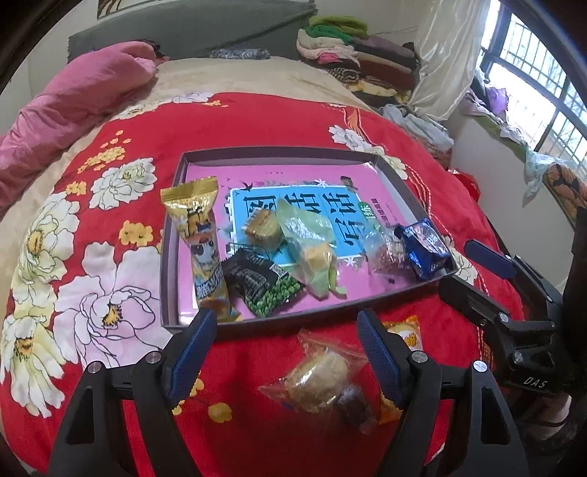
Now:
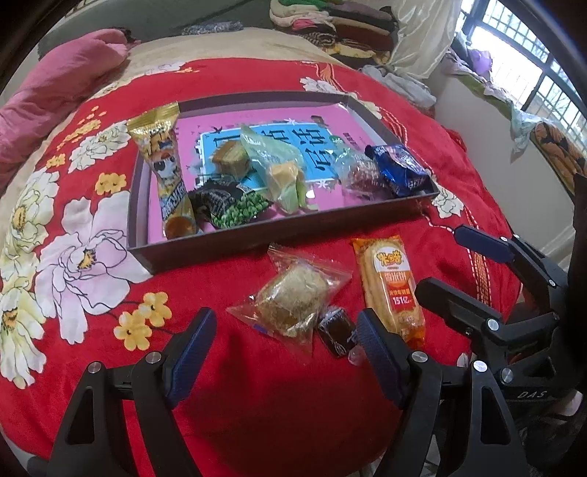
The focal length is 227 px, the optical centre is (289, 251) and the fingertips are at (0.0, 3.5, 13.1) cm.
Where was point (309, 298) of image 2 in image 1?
[333, 383]
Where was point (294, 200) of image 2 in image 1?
[325, 284]
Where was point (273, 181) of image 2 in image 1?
[306, 263]
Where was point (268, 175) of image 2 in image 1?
[301, 256]
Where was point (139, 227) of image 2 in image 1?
[171, 300]
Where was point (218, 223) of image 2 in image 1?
[253, 308]
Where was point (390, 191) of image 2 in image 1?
[413, 272]
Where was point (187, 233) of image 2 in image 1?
[222, 315]
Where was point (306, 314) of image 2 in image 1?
[329, 396]
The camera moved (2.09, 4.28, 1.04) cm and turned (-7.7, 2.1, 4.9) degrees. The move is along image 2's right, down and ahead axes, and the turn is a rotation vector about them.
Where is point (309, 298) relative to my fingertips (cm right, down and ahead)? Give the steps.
In image 1: (333, 383)
Lens distortion: too large to triangulate
Depth ≈ 14.4 cm
Right of the camera = (x − centre x) × depth ÷ focal length = (309 − 289) × 14.4 ÷ 227 = 1.3 cm
Down from the camera = (y − centre y) × depth ÷ focal length = (298 − 251) × 14.4 ÷ 227 = 3.0 cm
Offset = (right, down, depth) − fingertips = (1.3, 3.0, 14.4) − (0.0, 3.5, 13.1) = (1.3, -0.5, 1.3) cm
Would closing now pinch that exact spot? maybe
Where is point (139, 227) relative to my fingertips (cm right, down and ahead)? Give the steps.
In image 1: (171, 300)
Lens distortion: too large to triangulate
Depth ≈ 15.3 cm
Right of the camera ≈ -12.0 cm
Down from the camera ≈ -1.9 cm
Offset = (right, down, depth) − fingertips = (-12.0, -1.9, 15.3) − (0.0, 3.5, 13.1) = (-12.0, -5.4, 2.2) cm
Would closing now pinch that exact spot? no
